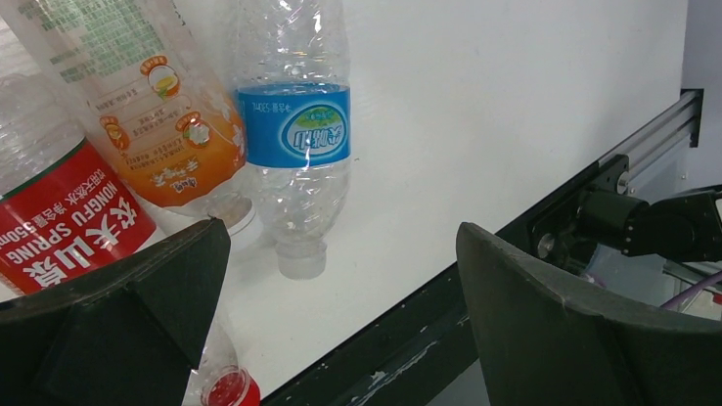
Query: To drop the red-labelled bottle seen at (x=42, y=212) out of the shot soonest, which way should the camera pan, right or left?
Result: right
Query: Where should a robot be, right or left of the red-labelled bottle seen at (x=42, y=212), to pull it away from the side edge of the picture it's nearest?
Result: right
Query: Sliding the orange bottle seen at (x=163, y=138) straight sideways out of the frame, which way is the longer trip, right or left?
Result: right
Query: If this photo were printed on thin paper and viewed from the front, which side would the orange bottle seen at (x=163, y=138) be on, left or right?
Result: left
